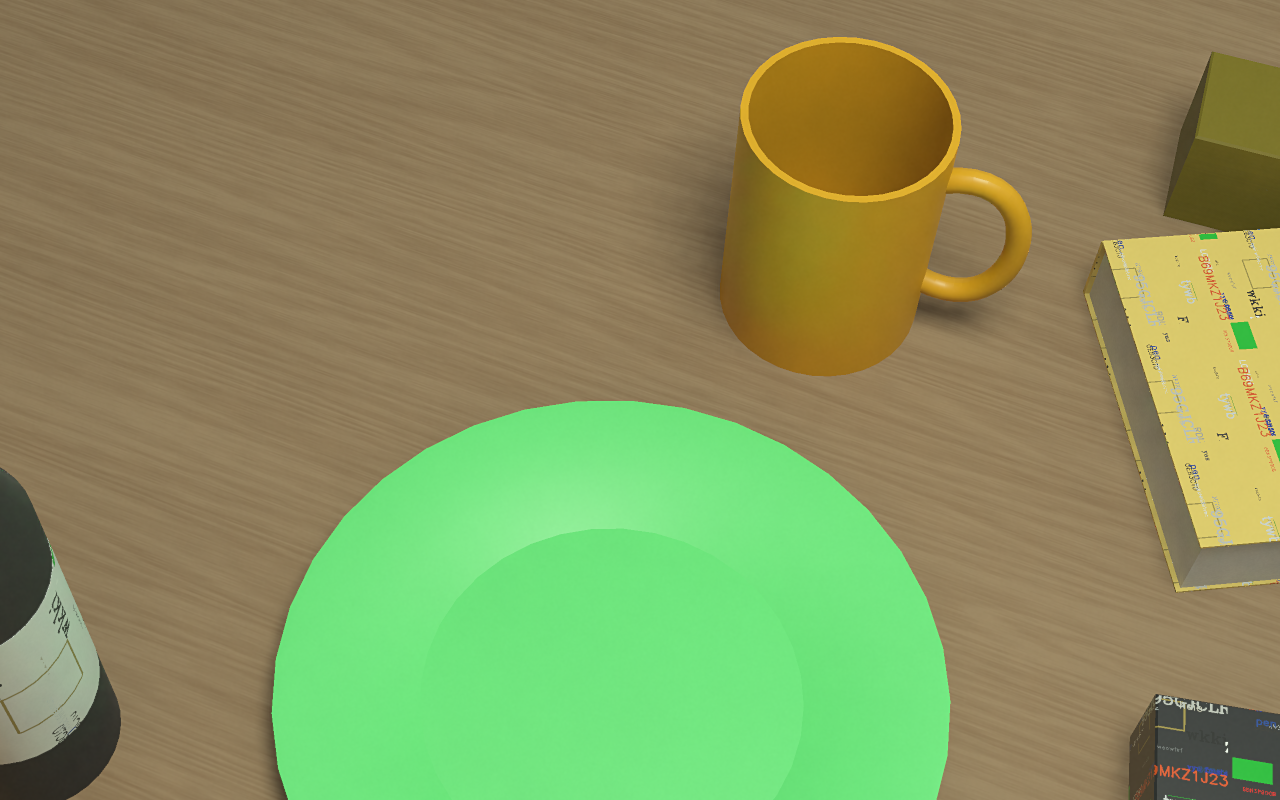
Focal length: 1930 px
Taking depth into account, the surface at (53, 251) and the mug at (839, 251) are 33.5 cm apart.
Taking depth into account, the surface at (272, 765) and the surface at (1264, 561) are 37.7 cm apart.
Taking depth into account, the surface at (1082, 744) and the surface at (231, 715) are 31.0 cm apart.
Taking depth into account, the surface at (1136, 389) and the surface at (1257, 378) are 4.6 cm apart.
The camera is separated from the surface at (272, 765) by 69.1 cm.
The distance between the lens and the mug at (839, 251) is 72.7 cm.
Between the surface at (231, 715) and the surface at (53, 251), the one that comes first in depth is the surface at (231, 715).
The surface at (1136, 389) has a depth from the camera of 77.4 cm.
